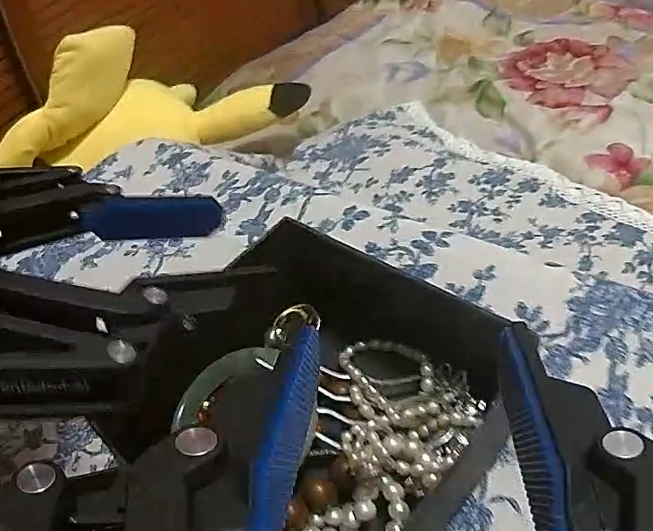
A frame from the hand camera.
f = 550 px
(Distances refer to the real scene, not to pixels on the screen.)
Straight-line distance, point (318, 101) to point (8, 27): 548 mm.
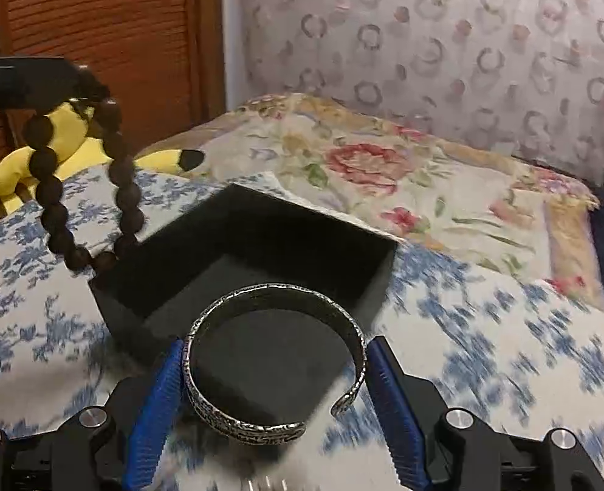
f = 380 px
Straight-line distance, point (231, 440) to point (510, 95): 2015 mm.
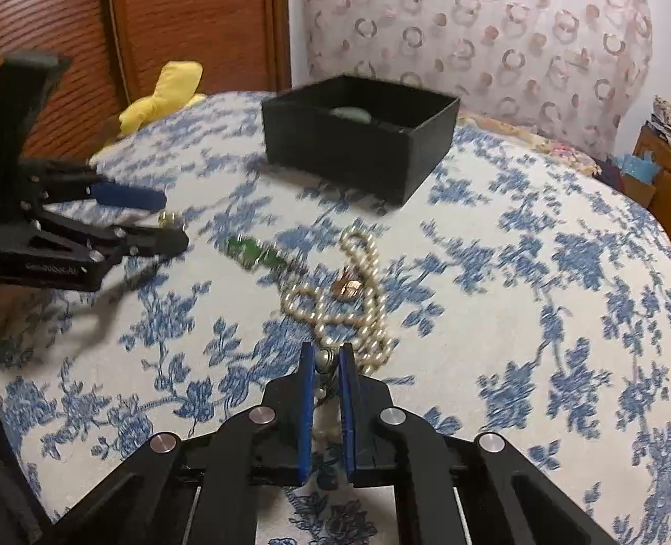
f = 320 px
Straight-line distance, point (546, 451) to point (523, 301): 87 mm.
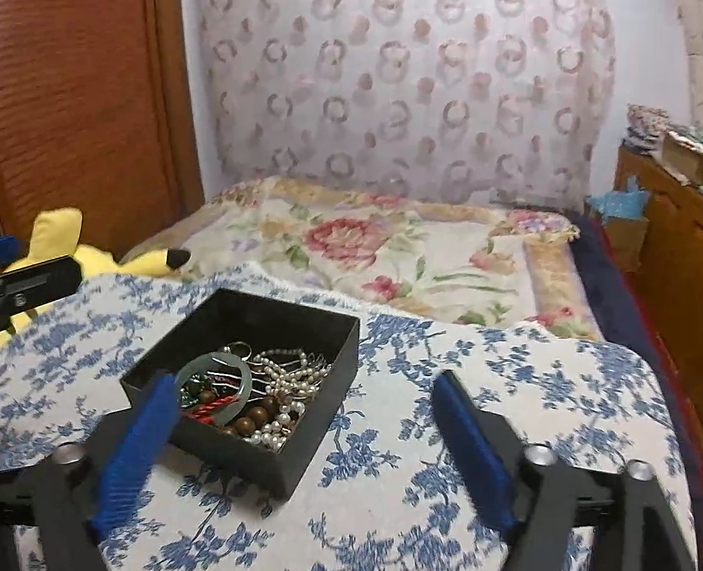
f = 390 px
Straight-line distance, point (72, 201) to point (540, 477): 1139 mm.
